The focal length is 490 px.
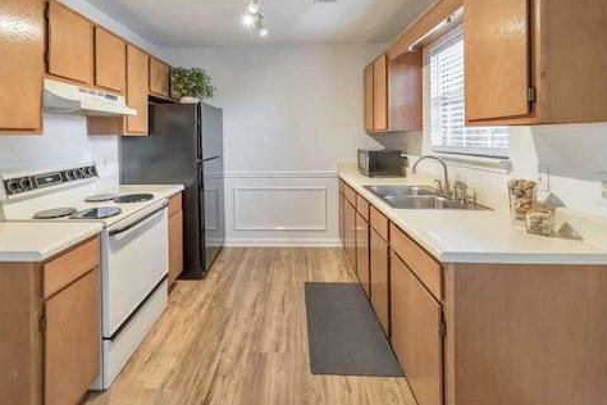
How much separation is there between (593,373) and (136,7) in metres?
3.88

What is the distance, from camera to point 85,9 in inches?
147

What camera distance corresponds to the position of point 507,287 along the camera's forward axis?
5.63 ft

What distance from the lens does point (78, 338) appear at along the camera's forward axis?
83.8 inches

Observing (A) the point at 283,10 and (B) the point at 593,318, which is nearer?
(B) the point at 593,318

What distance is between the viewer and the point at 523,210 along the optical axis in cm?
226

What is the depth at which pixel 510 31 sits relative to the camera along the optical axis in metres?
1.92

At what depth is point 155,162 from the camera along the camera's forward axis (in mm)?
4422

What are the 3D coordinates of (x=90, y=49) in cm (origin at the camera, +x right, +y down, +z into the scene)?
(-134, -96, 306)

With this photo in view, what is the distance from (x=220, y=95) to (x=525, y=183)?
420cm

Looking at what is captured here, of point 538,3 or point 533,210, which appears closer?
point 538,3

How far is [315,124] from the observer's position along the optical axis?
229 inches

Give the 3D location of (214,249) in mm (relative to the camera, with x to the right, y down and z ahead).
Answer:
(-937, 492, 5091)

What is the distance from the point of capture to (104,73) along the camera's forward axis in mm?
3296

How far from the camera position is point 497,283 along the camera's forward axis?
1.72 m

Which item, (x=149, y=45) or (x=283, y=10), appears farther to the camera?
(x=149, y=45)

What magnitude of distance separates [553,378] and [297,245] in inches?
170

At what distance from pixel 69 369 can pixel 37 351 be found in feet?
1.01

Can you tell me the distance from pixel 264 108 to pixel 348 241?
6.38 ft

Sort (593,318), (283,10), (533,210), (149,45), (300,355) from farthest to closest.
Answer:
(149,45)
(283,10)
(300,355)
(533,210)
(593,318)

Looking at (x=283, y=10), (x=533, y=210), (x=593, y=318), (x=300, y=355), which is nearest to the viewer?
(x=593, y=318)

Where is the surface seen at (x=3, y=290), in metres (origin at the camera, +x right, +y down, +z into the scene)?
(-1.11, 0.32, 1.74)

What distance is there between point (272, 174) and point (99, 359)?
3707mm
